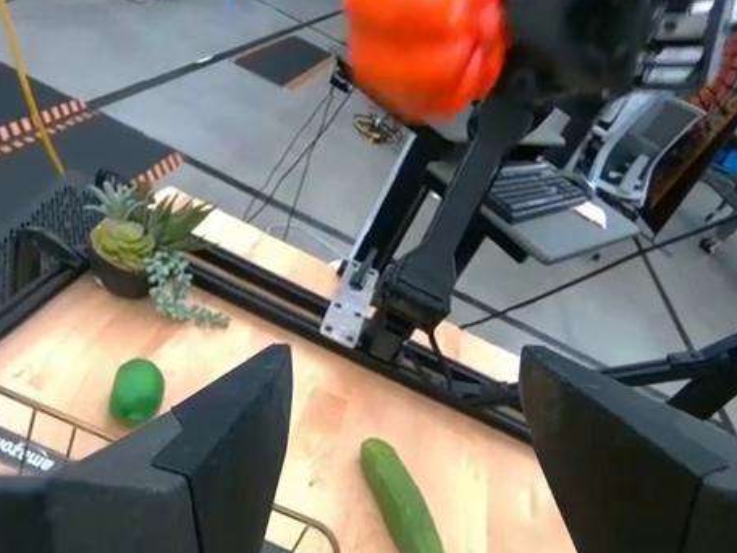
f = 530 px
- Is the breadth of the small succulent @ x=120, y=240 smaller than 16 centimetres?
= yes
- In three-dimensional space, how far apart are the green round fruit @ x=138, y=387 and the small succulent @ x=120, y=240 (cm)? No need to be exact. Number only.
= 18
- Tell me which of the small succulent @ x=120, y=240 and the green round fruit is more distant from the lens.
= small succulent
